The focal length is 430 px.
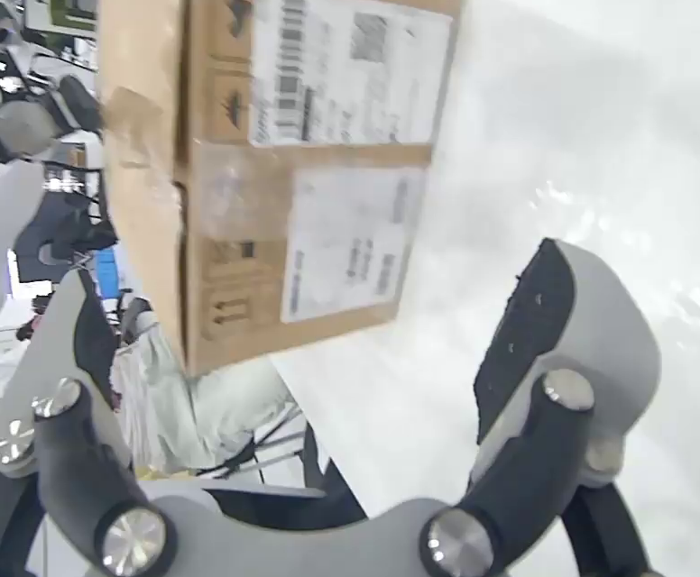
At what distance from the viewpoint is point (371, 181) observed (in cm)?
26.2

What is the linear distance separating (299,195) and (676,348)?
0.630 ft

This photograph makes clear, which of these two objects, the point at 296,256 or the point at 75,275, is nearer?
the point at 75,275

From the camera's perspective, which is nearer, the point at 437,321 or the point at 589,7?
the point at 589,7

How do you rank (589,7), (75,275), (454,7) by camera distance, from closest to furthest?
(75,275), (589,7), (454,7)

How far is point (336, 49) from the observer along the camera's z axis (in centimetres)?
20.9

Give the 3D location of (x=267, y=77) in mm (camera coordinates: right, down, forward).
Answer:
(-40, -102, 197)

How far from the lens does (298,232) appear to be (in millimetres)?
250

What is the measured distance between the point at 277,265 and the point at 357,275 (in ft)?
0.209

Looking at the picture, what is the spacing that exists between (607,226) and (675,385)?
0.244 feet

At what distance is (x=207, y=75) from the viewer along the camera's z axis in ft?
0.595

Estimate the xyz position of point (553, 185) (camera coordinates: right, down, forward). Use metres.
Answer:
(0.103, -0.053, 0.221)

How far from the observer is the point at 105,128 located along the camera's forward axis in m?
0.393

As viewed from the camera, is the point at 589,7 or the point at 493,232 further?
the point at 493,232

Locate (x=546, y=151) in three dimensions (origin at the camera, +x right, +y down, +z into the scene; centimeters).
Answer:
(10.0, -7.0, 22.0)

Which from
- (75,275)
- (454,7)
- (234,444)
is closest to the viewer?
(75,275)

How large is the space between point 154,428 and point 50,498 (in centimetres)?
99.0

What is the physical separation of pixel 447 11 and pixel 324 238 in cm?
15.2

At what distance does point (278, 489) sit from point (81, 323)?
0.670 m

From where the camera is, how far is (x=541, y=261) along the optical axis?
9.8 cm

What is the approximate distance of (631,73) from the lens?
0.180 meters

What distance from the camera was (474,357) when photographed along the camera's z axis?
288 millimetres

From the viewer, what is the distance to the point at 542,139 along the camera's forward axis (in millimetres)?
220
